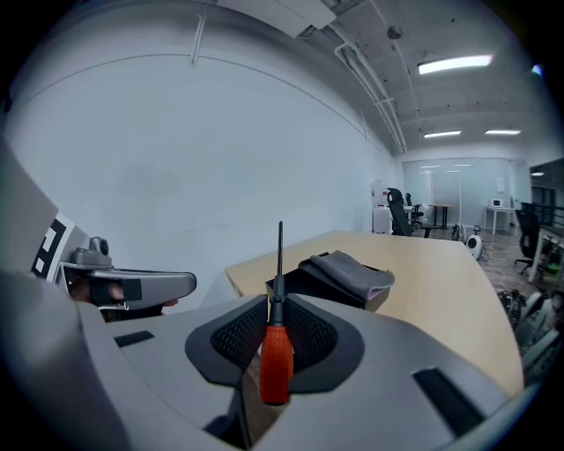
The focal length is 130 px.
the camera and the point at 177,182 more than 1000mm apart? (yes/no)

no

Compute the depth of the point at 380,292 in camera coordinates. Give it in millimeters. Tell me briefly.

Approximately 233mm.

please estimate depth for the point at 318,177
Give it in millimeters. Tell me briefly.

That's 1036mm.

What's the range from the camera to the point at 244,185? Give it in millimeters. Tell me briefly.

Somewhere near 674mm.

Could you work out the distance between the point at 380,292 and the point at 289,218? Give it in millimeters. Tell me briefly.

That's roughly 695mm.

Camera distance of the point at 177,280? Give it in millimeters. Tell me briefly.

118mm or so.

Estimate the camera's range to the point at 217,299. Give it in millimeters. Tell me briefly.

It's about 599mm away.

